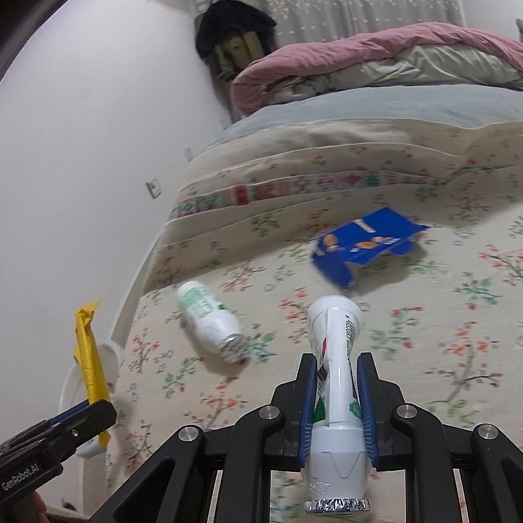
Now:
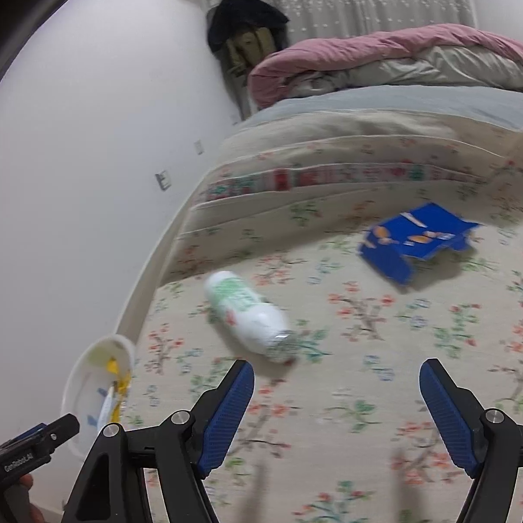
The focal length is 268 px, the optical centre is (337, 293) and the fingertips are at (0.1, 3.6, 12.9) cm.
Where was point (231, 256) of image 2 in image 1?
[203, 266]
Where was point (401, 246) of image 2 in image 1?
[346, 253]
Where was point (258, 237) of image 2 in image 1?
[224, 248]
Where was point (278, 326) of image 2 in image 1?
[229, 330]
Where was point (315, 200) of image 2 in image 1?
[273, 212]
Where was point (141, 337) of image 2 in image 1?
[128, 341]
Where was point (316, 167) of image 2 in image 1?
[272, 181]
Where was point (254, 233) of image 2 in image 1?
[220, 245]
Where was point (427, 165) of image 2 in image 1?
[382, 170]
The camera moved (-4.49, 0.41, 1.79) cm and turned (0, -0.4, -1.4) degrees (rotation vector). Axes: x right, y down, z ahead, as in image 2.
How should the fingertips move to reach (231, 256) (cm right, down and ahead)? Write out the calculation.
Match in image 1: (203, 266)
Lens distortion: too large to triangulate
Depth by eye ≈ 28.7 cm
Right of the camera ≈ -12.1 cm
Down from the camera ≈ -4.3 cm
Offset = (right, down, depth) − fingertips = (-12.1, -4.3, 28.7) − (0.1, 3.6, 12.9) = (-12.2, -7.9, 15.8) cm
If I closed now, would that point be between the fingertips? no
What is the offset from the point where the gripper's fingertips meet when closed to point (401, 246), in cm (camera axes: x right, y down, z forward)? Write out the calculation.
Match in image 1: (346, 253)
Lens distortion: small
Corrected for the turn = (346, 253) rotated by (0, 0.4, 1.4) degrees = (349, 253)
Shift in x = 349 − 401 = -52 px
Pixels from centre = 349 − 337 = 12 px
Depth = (focal length × move right − pixels from centre × move ahead) / shift = (268 × (-4.49) − 12 × 1.79) / (-52) = (-1203.32 − 21.48) / (-52) = -1224.8 / (-52) = 23.6 cm
Right of the camera ≈ 5.8 cm
Down from the camera ≈ -4.3 cm
Offset = (right, down, depth) − fingertips = (5.8, -4.3, 23.6) − (0.1, 3.6, 12.9) = (5.7, -7.9, 10.7) cm
If I closed now, would that point be between the fingertips? no
